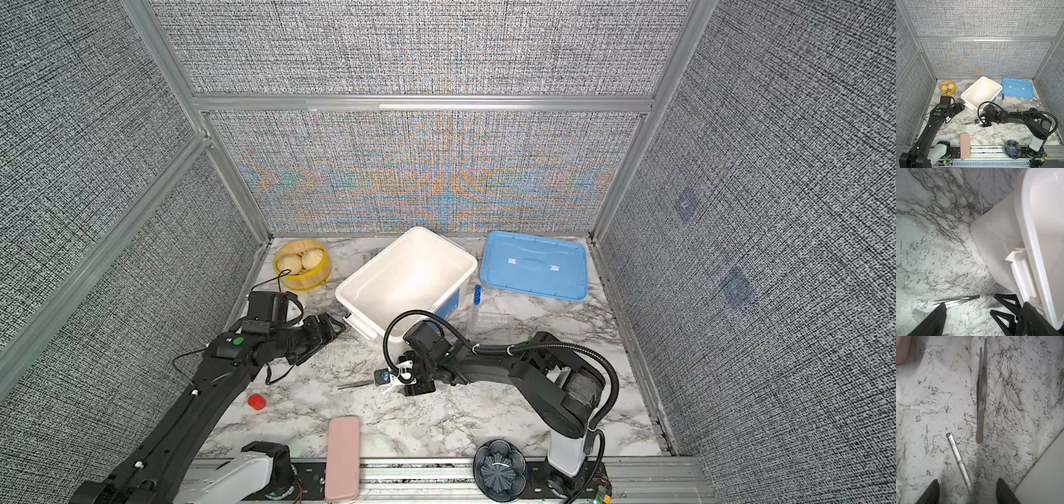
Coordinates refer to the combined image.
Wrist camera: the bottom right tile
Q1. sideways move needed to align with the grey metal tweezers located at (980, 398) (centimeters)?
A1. 2.0 centimeters to the right

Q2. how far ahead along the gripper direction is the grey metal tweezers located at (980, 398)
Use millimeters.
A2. 71 millimeters

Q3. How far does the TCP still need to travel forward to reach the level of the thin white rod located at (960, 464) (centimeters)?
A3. 2.4 centimeters

